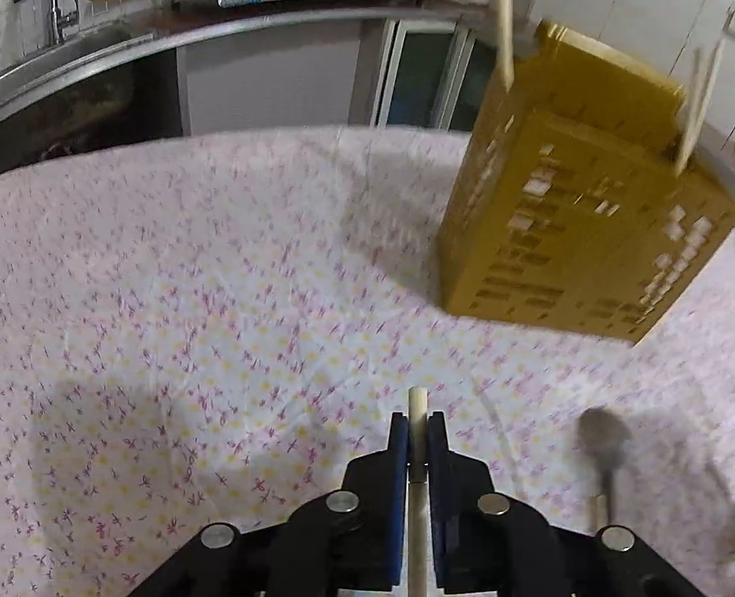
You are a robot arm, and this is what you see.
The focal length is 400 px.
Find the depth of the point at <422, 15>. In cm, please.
98.4 centimeters.

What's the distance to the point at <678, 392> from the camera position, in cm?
21.6 centimeters.

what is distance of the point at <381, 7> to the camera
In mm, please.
884 millimeters.

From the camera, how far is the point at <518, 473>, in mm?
175 millimeters.

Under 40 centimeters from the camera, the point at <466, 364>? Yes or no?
Yes.

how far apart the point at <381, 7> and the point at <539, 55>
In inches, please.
38.1 inches.

